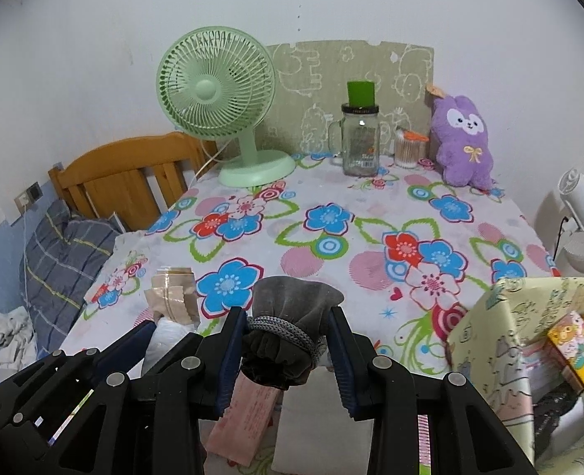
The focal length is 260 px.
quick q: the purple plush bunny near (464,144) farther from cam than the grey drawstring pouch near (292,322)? yes
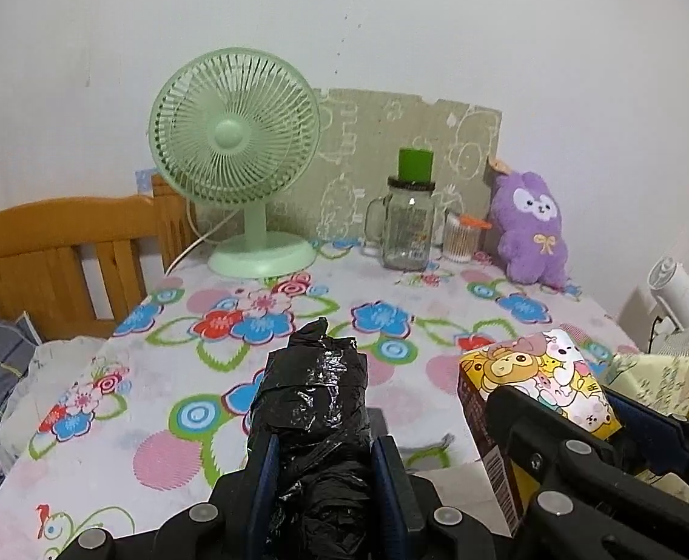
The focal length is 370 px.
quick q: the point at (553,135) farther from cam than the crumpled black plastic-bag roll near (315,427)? yes
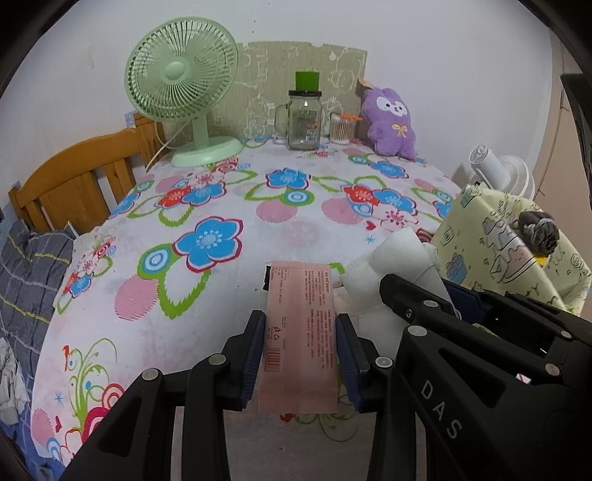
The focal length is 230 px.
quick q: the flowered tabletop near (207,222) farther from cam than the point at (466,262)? yes
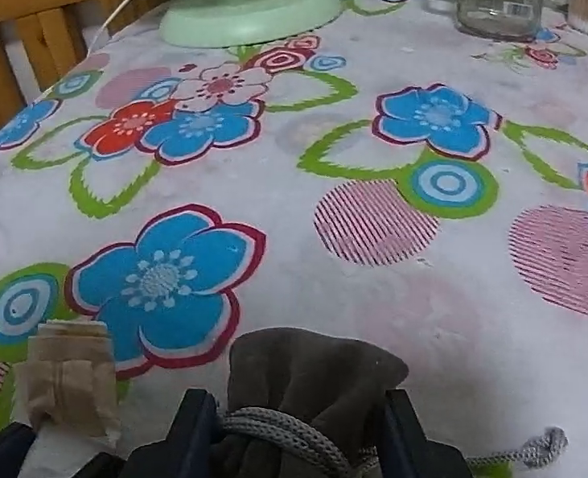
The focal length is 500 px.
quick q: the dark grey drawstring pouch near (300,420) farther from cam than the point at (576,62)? no
